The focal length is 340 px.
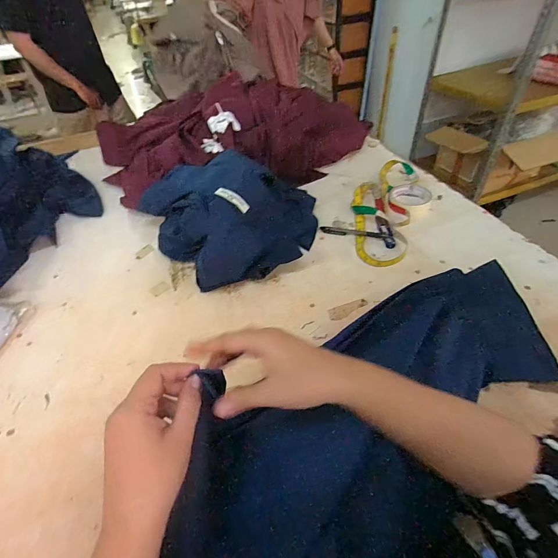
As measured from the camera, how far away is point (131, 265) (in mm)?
649

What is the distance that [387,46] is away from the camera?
1831mm

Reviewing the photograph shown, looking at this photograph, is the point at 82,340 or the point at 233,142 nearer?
the point at 82,340

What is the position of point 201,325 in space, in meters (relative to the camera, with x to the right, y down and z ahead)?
(-0.125, 0.075, 0.540)

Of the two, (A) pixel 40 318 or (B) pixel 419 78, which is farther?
(B) pixel 419 78

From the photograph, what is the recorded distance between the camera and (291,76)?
1520 millimetres

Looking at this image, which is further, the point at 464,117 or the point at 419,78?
the point at 419,78

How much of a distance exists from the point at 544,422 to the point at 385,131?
1996 mm

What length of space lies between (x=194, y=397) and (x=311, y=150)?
65.5 centimetres

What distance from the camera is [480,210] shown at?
0.66 metres

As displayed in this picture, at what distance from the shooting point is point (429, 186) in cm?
73.1

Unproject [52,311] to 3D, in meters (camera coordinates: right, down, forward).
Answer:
(-0.388, 0.055, 0.575)

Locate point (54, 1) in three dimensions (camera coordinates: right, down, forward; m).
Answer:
(-0.970, -1.201, 1.453)

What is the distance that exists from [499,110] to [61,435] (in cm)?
173.5

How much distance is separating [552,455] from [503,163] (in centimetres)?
155.7

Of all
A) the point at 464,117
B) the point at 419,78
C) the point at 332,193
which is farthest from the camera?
the point at 419,78

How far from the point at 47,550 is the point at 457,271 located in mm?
615

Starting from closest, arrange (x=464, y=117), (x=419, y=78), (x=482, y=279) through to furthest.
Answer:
(x=482, y=279)
(x=464, y=117)
(x=419, y=78)

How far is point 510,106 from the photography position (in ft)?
4.30

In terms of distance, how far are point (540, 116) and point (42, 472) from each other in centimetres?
209.6

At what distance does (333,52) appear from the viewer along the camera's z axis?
165.8 centimetres

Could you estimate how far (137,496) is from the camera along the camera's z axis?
0.773ft

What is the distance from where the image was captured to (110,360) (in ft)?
1.66
